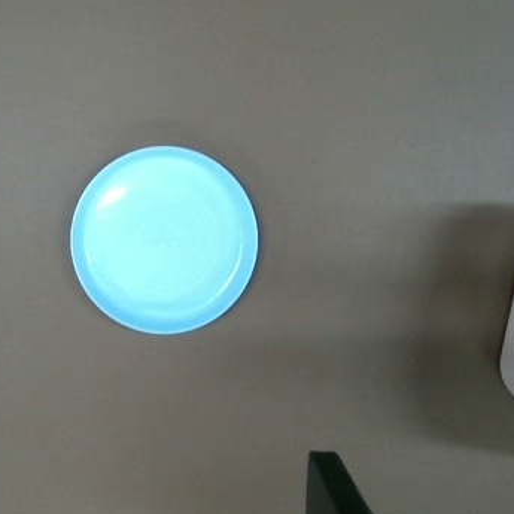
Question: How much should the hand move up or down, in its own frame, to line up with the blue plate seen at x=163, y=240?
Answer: 2 inches up

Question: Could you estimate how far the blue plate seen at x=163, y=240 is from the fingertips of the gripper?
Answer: 17 inches

